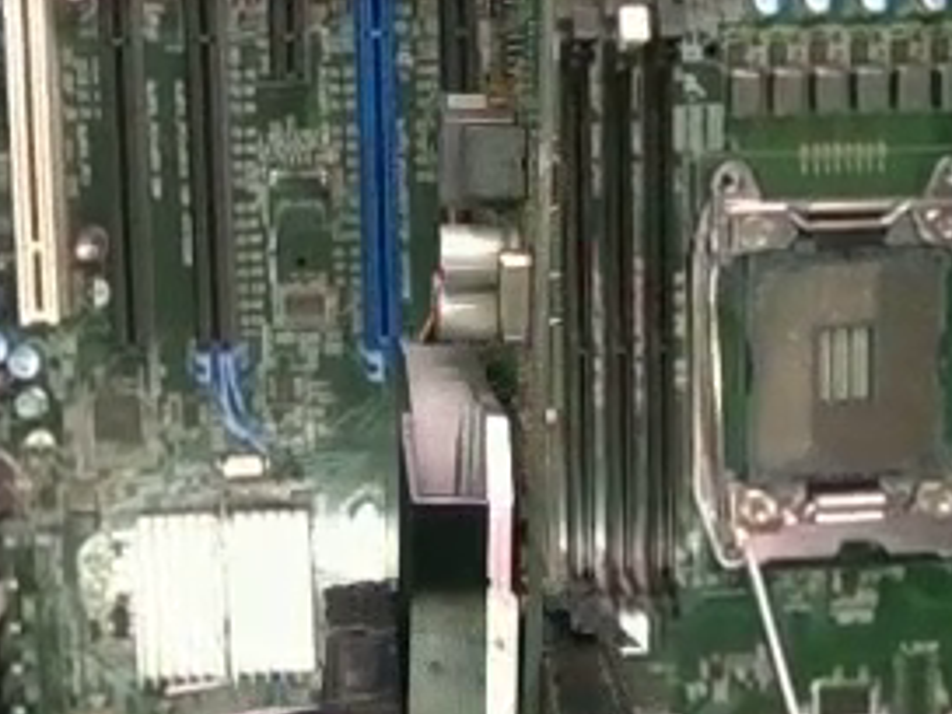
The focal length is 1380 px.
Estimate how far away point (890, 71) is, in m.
0.340
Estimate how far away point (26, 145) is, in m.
0.323
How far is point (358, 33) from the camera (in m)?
0.328
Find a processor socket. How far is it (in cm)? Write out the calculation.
Position in the image: (848, 421)
Opposite edges: (848, 202), (853, 542)
Apparent size = sqrt((853 - 848)^2 + (542 - 202)^2) = 340 px
Real size ≈ 8.5 cm
Distance from the camera = focal length * real size / apparent size = 1380 * 8.5 / 340 = 34.5 cm
